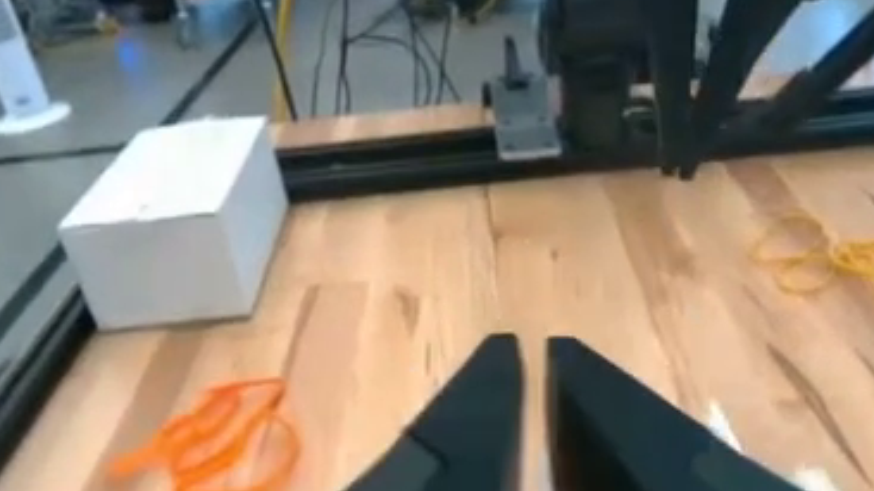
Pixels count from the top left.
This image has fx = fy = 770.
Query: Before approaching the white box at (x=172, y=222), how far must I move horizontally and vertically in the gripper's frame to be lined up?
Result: Left: 0.190 meters, then down: 0.093 meters.
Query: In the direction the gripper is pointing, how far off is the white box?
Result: 0.343 meters.
